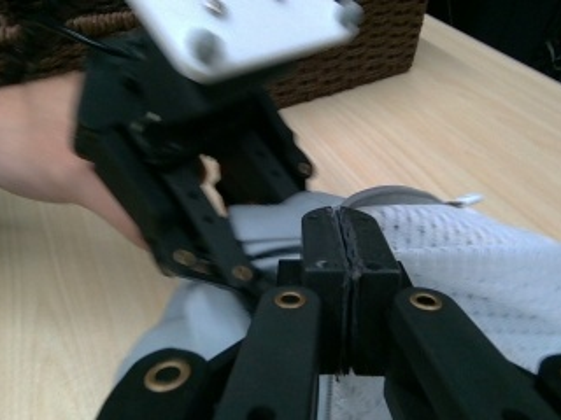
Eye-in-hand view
Which of point (x=549, y=90) or point (x=20, y=237) is the shorter distance from the camera?
A: point (x=549, y=90)
B: point (x=20, y=237)
Answer: B
How far back from the lens is point (x=23, y=70)?
A: 0.552 m
B: 0.254 m
C: 0.117 m
Answer: B
Depth estimate for point (x=465, y=322), please.
A: 0.038 m
B: 0.062 m
C: 0.100 m
Answer: B
